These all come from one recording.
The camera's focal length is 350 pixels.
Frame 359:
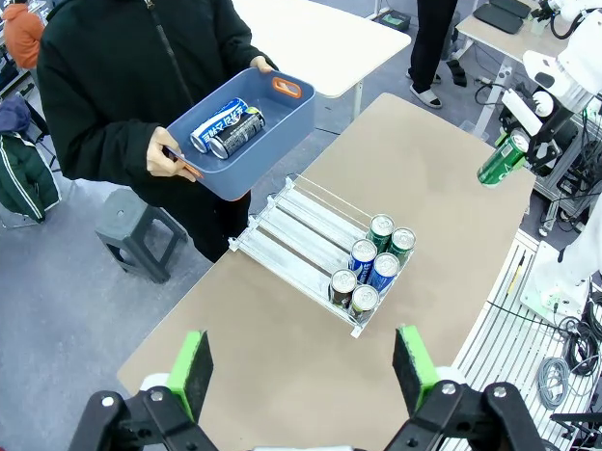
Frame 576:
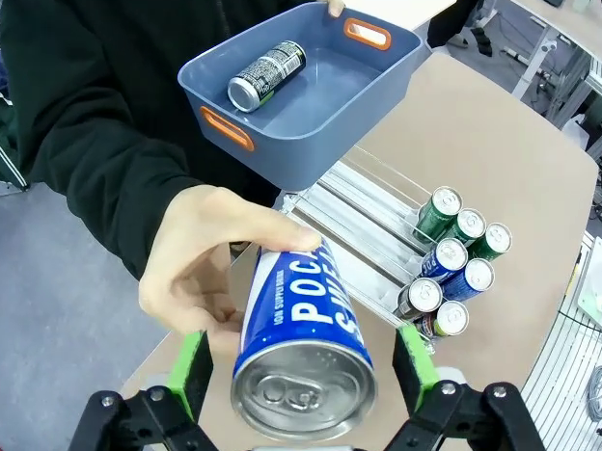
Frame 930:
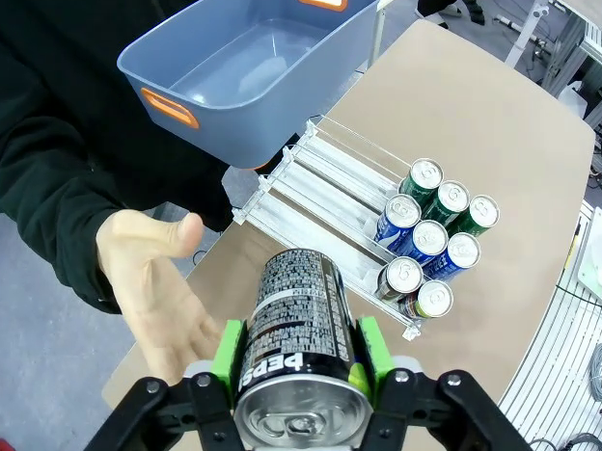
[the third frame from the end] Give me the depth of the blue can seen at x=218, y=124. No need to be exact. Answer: 2 ft
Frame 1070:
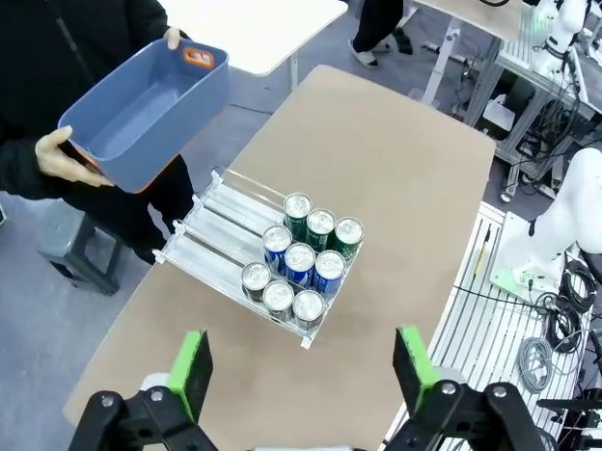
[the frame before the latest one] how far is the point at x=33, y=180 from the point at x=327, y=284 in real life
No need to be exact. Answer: 1 ft
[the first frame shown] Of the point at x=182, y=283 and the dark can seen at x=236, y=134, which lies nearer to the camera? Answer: the dark can seen at x=236, y=134
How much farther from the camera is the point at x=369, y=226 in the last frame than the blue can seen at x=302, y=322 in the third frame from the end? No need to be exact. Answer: 2 ft
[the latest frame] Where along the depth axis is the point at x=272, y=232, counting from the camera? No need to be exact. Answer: 2 ft
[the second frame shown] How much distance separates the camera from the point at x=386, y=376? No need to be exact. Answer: 2 ft
